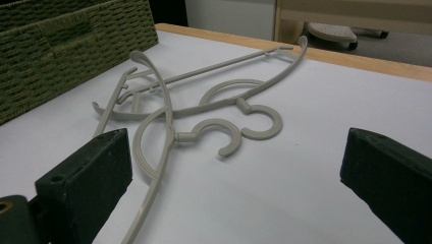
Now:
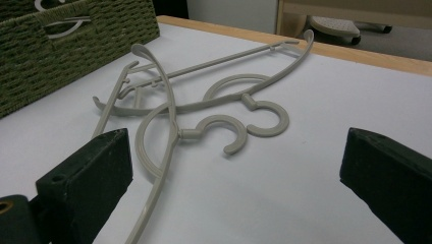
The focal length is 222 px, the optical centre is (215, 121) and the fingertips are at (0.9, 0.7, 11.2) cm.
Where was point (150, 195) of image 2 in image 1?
[147, 196]
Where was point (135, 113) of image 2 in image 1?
[132, 117]
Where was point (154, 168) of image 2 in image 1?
[150, 170]
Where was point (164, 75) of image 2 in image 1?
[161, 81]
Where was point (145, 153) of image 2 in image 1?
[142, 155]
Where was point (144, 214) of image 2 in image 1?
[140, 214]
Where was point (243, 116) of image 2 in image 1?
[237, 120]
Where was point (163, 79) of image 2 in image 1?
[160, 85]
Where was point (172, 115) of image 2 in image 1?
[169, 119]
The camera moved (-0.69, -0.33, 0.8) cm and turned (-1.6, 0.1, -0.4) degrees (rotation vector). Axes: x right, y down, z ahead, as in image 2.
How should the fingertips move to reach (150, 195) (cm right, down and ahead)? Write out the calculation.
Same point in image 1: (147, 196)
Lens distortion: small
Corrected for the turn = (147, 196) rotated by (1.6, -0.1, 0.4) degrees = (147, 189)
Shift in y = 189 - 195 = -6 px, too small to triangulate
Estimated depth ≈ 21.9 cm
Right of the camera = (x - centre x) · depth / focal length = (150 - 215) · 21.9 / 222 = -6.4 cm
Down from the camera = (y - centre y) · depth / focal length = (195 - 121) · 21.9 / 222 = 7.3 cm
Offset = (right, down, depth) - fingertips = (-6.4, 7.3, 21.9) - (0.9, 0.7, 11.2) = (-7.3, 6.6, 10.7) cm
If I closed now, would that point be between the fingertips? no
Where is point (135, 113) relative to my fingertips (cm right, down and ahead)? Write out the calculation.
Same point in image 1: (132, 117)
Lens distortion: small
Corrected for the turn = (132, 117) rotated by (1.6, -0.1, 0.4) degrees = (132, 110)
Shift in x = 132 - 135 = -3 px, too small to triangulate
Estimated depth ≈ 32.2 cm
Right of the camera = (x - centre x) · depth / focal length = (135 - 215) · 32.2 / 222 = -11.6 cm
Down from the camera = (y - centre y) · depth / focal length = (113 - 121) · 32.2 / 222 = -1.2 cm
Offset = (right, down, depth) - fingertips = (-11.6, -1.2, 32.2) - (0.9, 0.7, 11.2) = (-12.5, -1.9, 21.0) cm
If I closed now, would that point be between the fingertips? no
